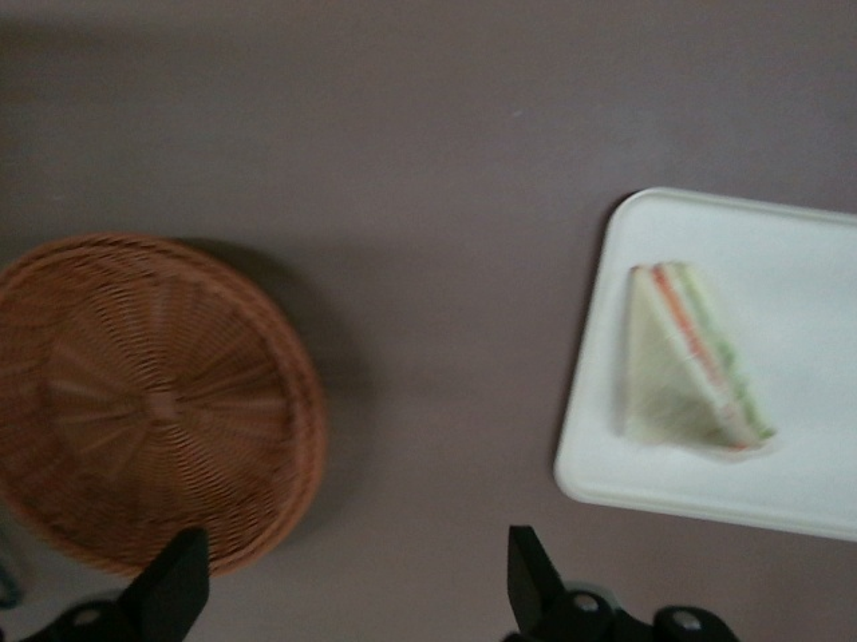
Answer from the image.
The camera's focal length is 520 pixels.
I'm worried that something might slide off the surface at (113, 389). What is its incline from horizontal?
roughly 2 degrees
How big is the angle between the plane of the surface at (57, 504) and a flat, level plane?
roughly 53 degrees
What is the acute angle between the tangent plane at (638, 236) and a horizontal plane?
roughly 1 degree
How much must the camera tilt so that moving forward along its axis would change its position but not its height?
roughly 76 degrees
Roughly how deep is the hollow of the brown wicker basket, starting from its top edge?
roughly 0.043 meters
